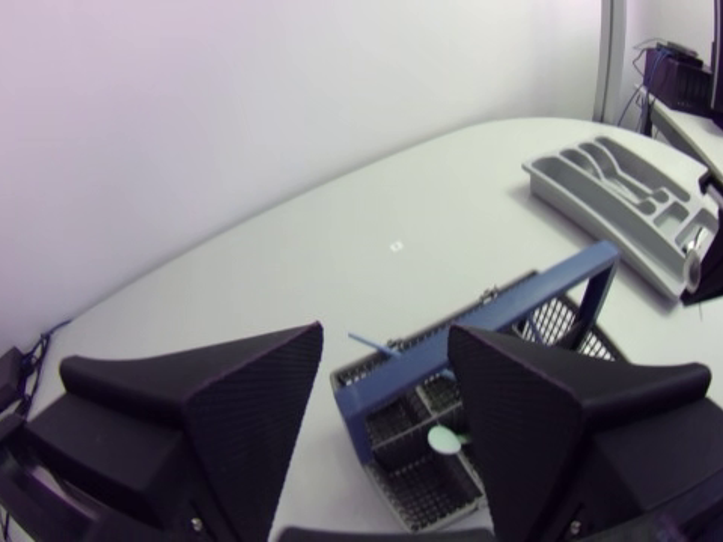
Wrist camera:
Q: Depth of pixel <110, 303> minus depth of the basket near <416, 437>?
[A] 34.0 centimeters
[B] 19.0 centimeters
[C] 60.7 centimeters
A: [A] 34.0 centimeters
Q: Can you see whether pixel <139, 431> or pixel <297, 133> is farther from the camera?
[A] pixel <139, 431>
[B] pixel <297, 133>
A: [B] pixel <297, 133>
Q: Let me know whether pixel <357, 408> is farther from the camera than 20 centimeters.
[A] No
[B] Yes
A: [A] No
